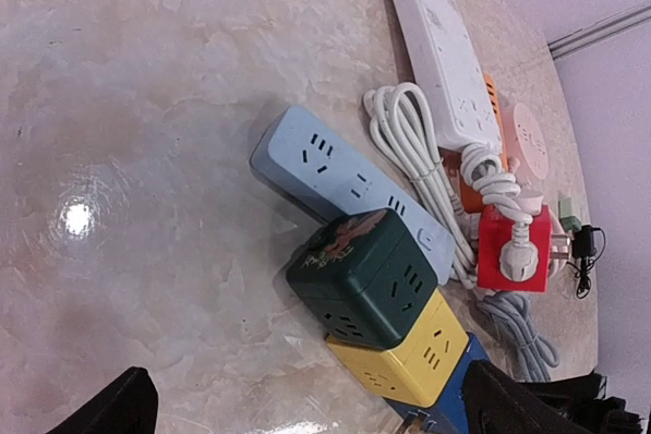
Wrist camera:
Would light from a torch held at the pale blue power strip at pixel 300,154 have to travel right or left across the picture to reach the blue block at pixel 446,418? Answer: right
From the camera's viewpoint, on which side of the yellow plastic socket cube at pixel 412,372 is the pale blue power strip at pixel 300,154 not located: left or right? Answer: right
